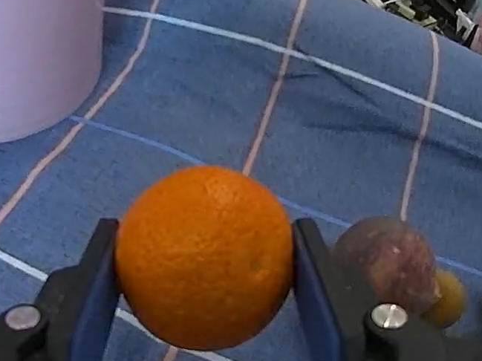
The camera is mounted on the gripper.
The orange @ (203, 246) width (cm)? 4.0 cm
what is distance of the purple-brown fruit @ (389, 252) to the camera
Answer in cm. 15.4 cm
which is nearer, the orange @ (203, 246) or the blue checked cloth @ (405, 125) the orange
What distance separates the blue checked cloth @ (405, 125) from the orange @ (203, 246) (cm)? 19.3 cm
